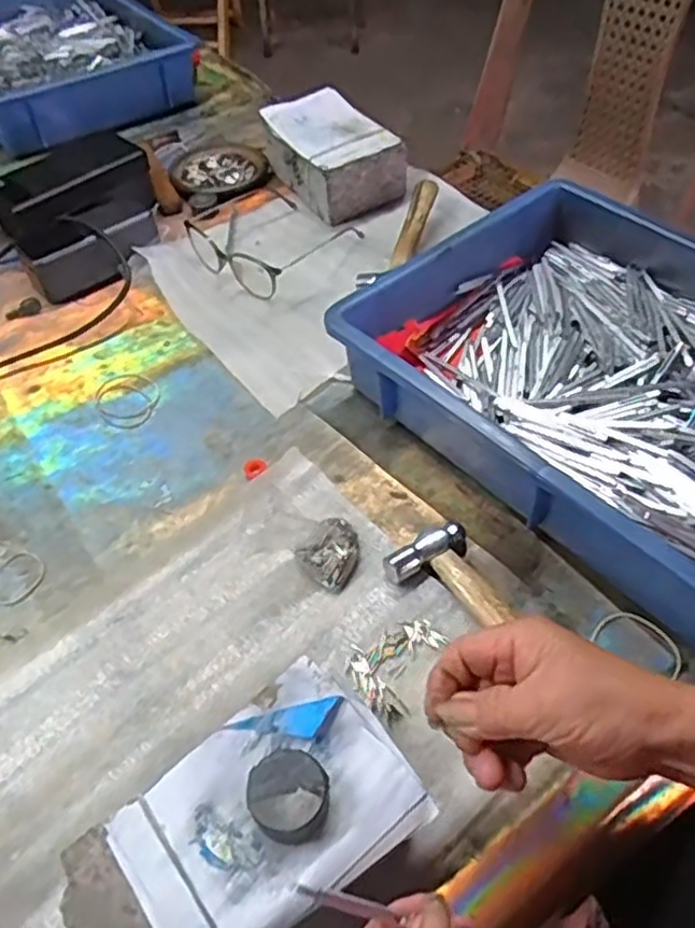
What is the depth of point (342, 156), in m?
0.762
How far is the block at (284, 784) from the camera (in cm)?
35.2
